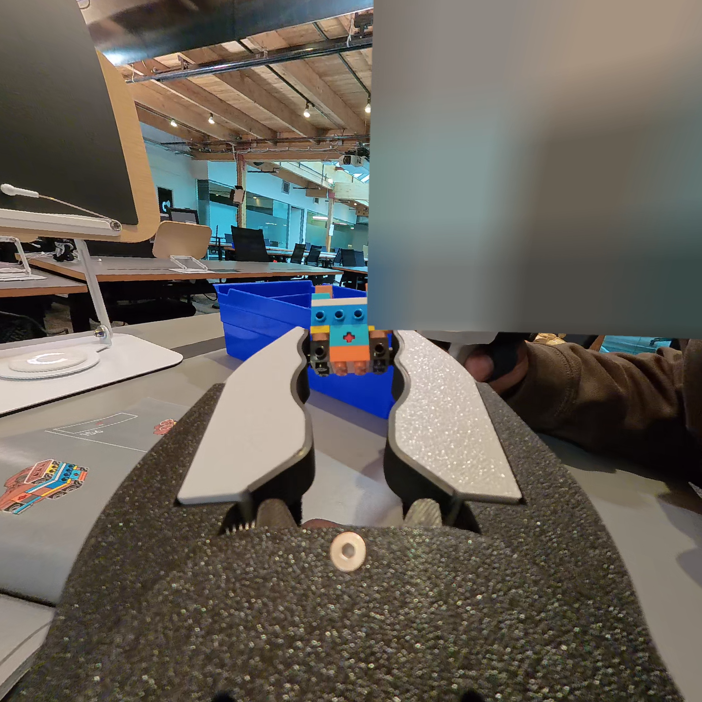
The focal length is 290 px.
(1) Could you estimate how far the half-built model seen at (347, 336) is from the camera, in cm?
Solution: 12.1 centimeters, roughly.
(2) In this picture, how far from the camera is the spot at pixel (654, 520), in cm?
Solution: Estimated at 23.1 centimeters.
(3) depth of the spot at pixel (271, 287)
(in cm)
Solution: Roughly 48.9 centimeters from the viewpoint.
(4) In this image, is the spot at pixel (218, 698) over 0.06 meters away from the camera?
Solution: no
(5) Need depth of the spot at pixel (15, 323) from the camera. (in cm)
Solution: It's roughly 160.2 centimeters from the lens.
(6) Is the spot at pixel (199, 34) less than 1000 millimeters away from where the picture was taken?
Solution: no
